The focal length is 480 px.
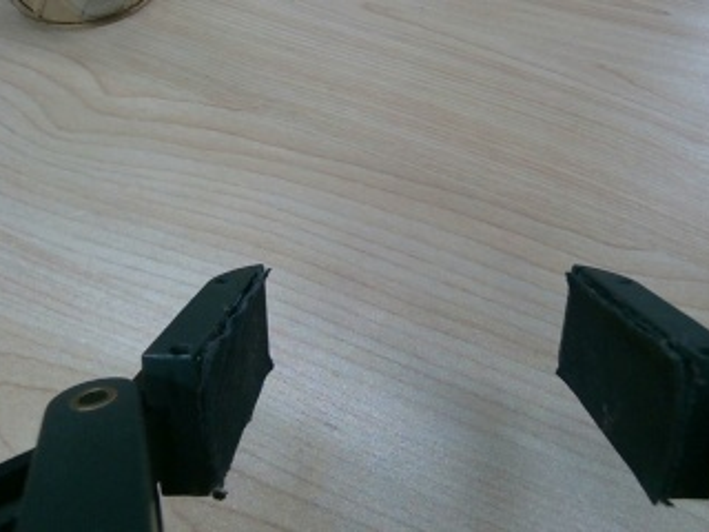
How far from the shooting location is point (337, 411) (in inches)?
5.31

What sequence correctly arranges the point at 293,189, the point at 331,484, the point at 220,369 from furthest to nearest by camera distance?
the point at 293,189 > the point at 331,484 > the point at 220,369

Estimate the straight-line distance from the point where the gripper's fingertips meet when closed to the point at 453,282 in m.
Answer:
0.047

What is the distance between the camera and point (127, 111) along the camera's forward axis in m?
0.202

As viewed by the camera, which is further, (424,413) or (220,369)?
(424,413)

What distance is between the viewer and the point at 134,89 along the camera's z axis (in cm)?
20.9

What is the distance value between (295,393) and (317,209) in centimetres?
6.6

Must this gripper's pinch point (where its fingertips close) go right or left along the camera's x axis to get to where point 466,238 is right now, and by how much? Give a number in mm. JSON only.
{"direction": "right", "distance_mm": 25}

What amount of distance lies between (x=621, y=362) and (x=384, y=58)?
0.180 meters

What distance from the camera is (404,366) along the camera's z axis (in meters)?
0.141

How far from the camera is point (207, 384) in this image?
0.068m

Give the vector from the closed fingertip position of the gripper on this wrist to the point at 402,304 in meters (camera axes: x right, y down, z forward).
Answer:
(0.002, 0.006, 0.040)

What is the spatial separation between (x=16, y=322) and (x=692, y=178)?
23.9cm

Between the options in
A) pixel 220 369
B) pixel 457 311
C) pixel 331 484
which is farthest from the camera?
pixel 457 311

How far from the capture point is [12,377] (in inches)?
5.61

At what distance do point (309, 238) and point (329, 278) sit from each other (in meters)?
0.018

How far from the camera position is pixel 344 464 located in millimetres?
127

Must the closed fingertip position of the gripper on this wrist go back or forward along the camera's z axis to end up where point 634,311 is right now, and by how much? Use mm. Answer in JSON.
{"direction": "back", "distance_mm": 36}

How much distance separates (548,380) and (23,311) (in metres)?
0.162

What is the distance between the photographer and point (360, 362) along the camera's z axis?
0.142 m

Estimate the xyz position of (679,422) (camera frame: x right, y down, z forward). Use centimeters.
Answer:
(4.6, 2.2, 6.5)

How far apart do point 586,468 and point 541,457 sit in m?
0.012

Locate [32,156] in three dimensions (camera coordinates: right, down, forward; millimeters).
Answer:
(-124, -42, 190)

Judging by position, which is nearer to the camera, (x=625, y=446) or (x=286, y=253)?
(x=625, y=446)

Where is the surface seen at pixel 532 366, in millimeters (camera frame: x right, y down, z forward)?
(53, 30, 140)

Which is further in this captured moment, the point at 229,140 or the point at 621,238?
the point at 229,140

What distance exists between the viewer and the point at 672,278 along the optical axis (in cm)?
15.4
